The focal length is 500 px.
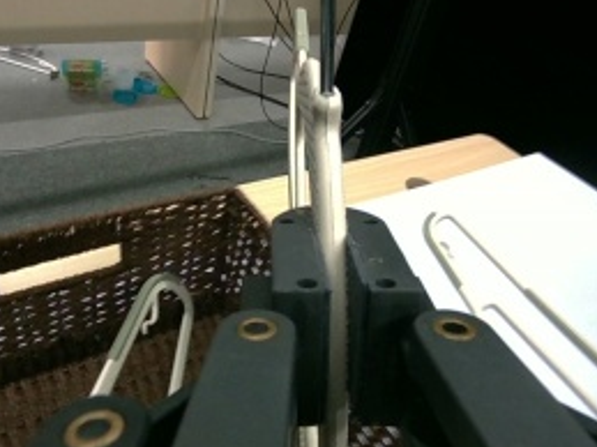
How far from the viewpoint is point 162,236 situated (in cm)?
35.1

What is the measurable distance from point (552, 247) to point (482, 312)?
0.172 m

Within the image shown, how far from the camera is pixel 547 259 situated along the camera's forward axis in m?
0.585

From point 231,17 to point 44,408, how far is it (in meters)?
1.574

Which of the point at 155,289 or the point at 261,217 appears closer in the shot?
the point at 261,217

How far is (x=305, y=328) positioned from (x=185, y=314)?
0.334 m

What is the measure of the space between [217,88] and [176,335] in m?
1.837

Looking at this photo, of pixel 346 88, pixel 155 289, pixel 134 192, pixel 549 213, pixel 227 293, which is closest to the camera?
pixel 155 289

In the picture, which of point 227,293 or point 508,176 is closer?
point 227,293

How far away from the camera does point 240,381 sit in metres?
0.060

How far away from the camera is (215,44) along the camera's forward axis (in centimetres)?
170.6

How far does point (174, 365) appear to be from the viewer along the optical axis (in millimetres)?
367

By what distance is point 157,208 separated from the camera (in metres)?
0.336

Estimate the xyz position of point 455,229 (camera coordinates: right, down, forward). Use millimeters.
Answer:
(182, 7, 589)

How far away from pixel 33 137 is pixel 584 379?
64.71 inches

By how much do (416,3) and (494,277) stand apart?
113.7cm

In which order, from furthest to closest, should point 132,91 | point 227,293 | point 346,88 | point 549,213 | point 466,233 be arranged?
point 132,91 → point 346,88 → point 549,213 → point 466,233 → point 227,293

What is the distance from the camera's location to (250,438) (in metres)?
0.052

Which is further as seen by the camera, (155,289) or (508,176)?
(508,176)

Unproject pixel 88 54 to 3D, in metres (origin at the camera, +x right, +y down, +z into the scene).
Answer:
(-0.889, -0.718, 2.073)

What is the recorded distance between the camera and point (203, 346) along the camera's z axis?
1.272 ft

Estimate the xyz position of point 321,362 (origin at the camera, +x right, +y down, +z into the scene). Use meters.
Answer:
(0.004, 0.022, 0.081)

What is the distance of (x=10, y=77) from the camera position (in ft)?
5.990
